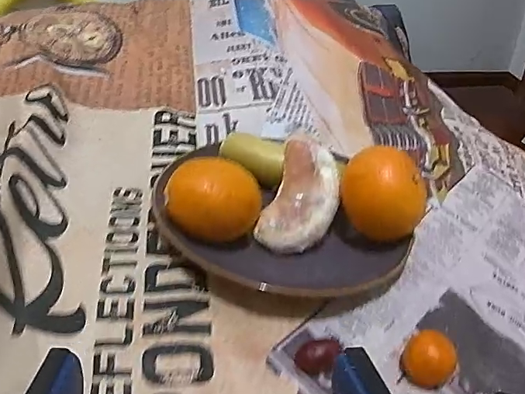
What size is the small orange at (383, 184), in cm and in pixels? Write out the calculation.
Real size ≈ 6.6 cm
Endpoints: (383, 146), (383, 241)
Size in pixels = 241 - 146 = 95 px
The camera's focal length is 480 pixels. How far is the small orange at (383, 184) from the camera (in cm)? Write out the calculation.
Distance = focal length · real size / size in pixels = 480 · 6.6 / 95 = 33.3 cm
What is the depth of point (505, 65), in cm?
194.1
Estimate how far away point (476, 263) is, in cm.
33.5
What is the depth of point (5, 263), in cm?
29.7
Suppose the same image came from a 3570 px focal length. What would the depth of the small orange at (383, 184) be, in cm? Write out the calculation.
Distance = focal length · real size / size in pixels = 3570 · 6.6 / 95 = 248.0 cm
